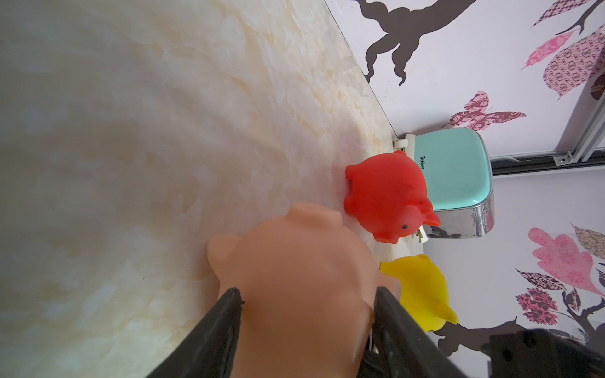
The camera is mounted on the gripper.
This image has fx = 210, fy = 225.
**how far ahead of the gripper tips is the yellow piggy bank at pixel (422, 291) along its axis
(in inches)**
6.6

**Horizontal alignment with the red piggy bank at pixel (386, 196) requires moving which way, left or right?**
right

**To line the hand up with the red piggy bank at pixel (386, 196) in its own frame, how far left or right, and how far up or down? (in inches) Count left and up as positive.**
(-4.0, -1.9)

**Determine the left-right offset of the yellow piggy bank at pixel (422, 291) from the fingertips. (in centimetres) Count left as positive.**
-18.8

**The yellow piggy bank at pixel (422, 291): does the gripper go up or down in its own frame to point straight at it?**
down

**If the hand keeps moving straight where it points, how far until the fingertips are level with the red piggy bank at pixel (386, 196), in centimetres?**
16.8

